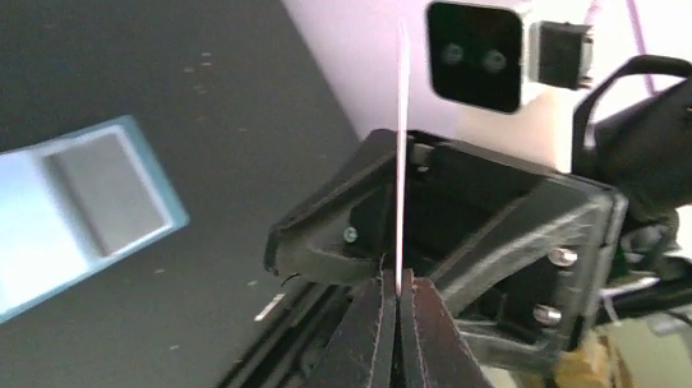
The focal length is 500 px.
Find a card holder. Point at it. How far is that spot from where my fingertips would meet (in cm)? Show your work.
Where the fingertips would meet: pixel (397, 301), depth ≈ 9.6 cm
Card holder: pixel (74, 202), depth ≈ 36.3 cm
Forward = object depth − fingertip depth = 36.3 − 9.6 = 26.7 cm
Right of the fingertips ≈ -23.4 cm
Down from the fingertips ≈ 2.1 cm
Straight-line distance = √(forward² + right² + down²) = √(26.7² + (-23.4)² + 2.1²) = 35.6 cm
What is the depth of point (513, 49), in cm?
18.0
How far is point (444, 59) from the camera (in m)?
0.200
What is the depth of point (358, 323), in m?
0.071
